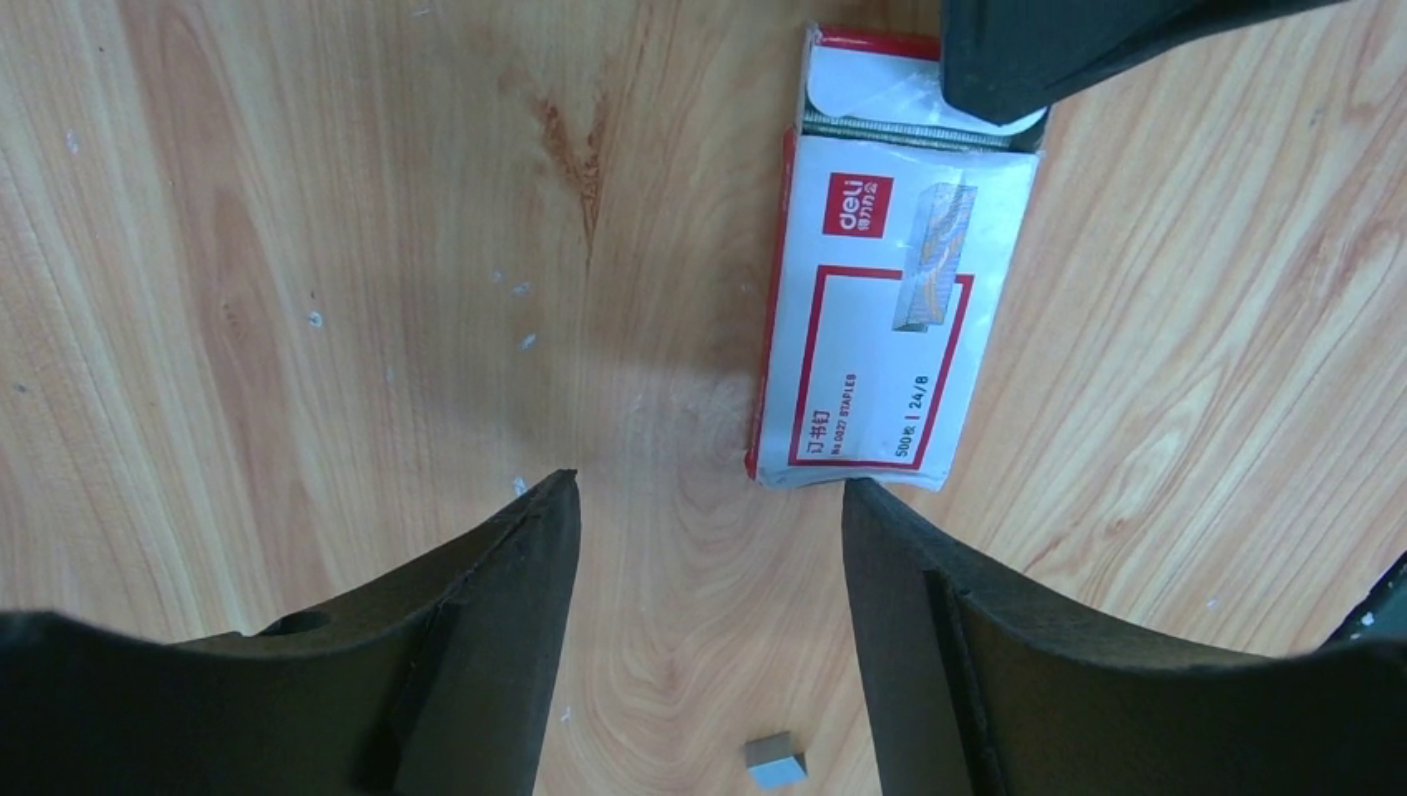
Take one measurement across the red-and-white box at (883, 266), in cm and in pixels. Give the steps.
True size: about 3.9 cm
Opposite edges: (777, 253), (1003, 281)
Apparent size = sqrt((1003 - 777)^2 + (281 - 253)^2) = 228 px
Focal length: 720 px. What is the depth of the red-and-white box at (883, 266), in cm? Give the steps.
Depth = focal length * true size / apparent size = 720 * 3.9 / 228 = 12.3 cm
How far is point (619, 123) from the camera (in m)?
0.118
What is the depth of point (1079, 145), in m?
0.121
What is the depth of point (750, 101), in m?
0.116
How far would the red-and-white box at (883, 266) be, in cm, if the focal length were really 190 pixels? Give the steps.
Depth = focal length * true size / apparent size = 190 * 3.9 / 228 = 3.2 cm
